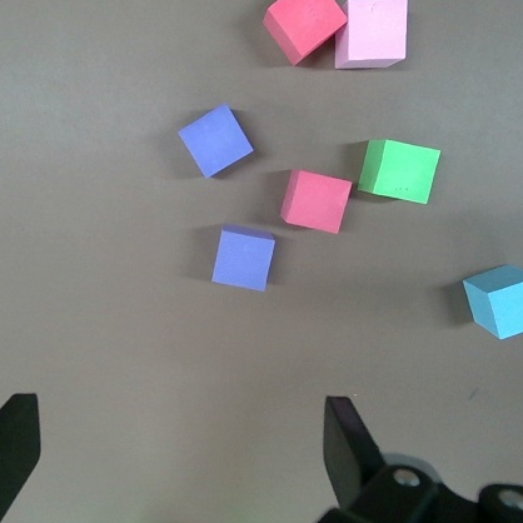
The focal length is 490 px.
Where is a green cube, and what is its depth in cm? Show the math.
Position in the image: (398, 172)
Endpoints: (364, 163), (434, 178)
Size in the image = √((434 - 364)² + (178 - 163)²) = 72 px
True size ≈ 7.8 cm
Distance from the camera = focal length × true size / size in the image = 490 × 7.8 / 72 = 53.1 cm
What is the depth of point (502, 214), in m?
0.595
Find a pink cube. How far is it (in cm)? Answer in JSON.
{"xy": [305, 16], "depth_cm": 50.1}
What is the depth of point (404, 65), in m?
0.565
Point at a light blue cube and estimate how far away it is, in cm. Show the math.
Position in the image: (506, 294)
Endpoints: (496, 268), (518, 333)
Size in the image = √((518 - 496)² + (333 - 268)²) = 69 px
True size ≈ 8.2 cm
Distance from the camera = focal length × true size / size in the image = 490 × 8.2 / 69 = 58.2 cm
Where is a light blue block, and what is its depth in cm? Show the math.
Position in the image: (217, 142)
Endpoints: (191, 155), (240, 126)
Size in the image = √((240 - 191)² + (155 - 126)²) = 57 px
True size ≈ 6.1 cm
Distance from the camera = focal length × true size / size in the image = 490 × 6.1 / 57 = 52.4 cm
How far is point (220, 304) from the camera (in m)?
0.620
